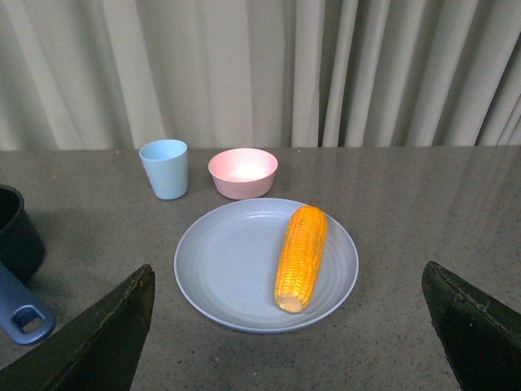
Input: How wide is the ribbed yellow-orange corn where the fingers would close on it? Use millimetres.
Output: Approx. 45 millimeters.
